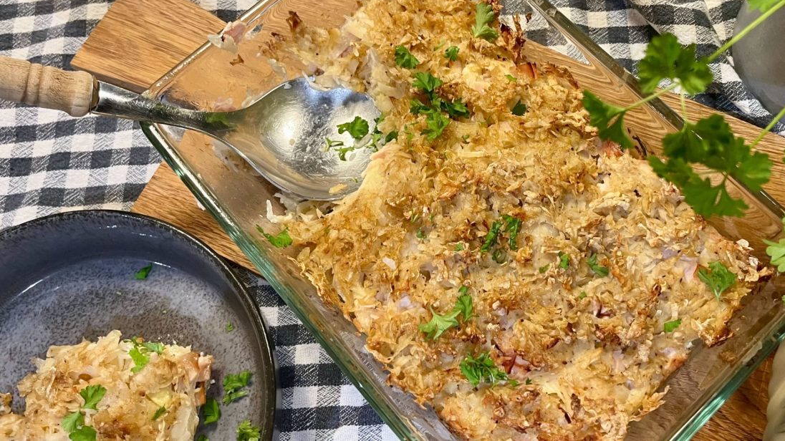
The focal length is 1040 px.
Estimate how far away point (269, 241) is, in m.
0.638
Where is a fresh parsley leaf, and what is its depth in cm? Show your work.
Pixel: (713, 157)
Opposite edges: (663, 145), (762, 186)
Span in pixels = √((762 - 663)² + (186 - 145)²) = 107 px
Actual span ≈ 4.8 cm
Depth = focal length · actual span / span in pixels = 1040 · 4.8 / 107 = 46.7 cm
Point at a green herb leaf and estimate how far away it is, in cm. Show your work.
Pixel: (672, 65)
Opposite edges: (643, 56), (713, 78)
Span in pixels = √((713 - 643)² + (78 - 56)²) = 73 px
Actual span ≈ 3.4 cm
Depth = focal length · actual span / span in pixels = 1040 · 3.4 / 73 = 48.4 cm
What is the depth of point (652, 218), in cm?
60.1
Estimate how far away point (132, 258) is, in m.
0.726
